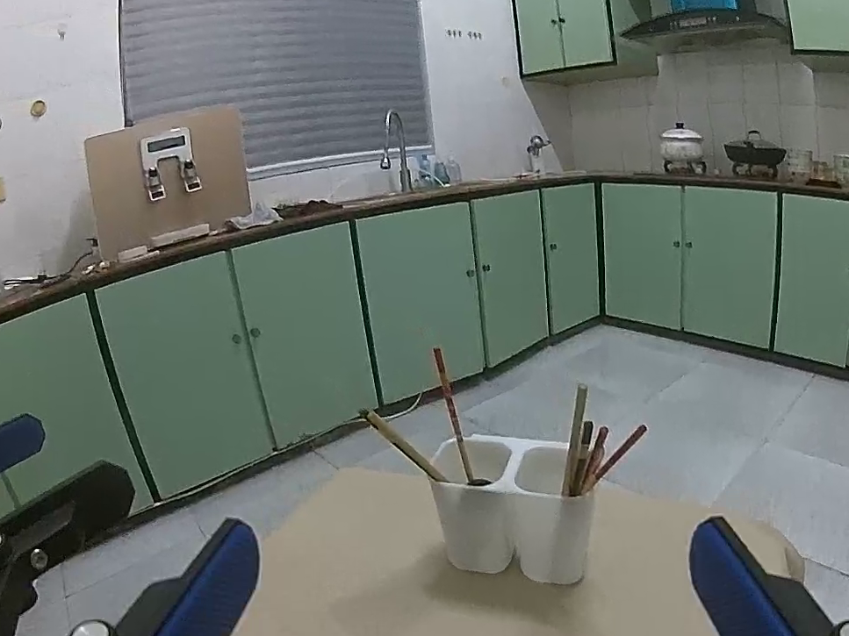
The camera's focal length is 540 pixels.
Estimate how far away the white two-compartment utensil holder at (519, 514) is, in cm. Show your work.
Physical size ≈ 14.4 cm
Edges: (434, 501), (593, 516)
Apparent size = √((593 - 434)² + (516 - 501)²) = 160 px
Distance = focal length · physical size / apparent size = 540 · 14.4 / 160 = 48.6 cm
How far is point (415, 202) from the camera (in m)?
1.837
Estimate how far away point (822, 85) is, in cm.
188.1
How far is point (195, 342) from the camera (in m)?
1.445
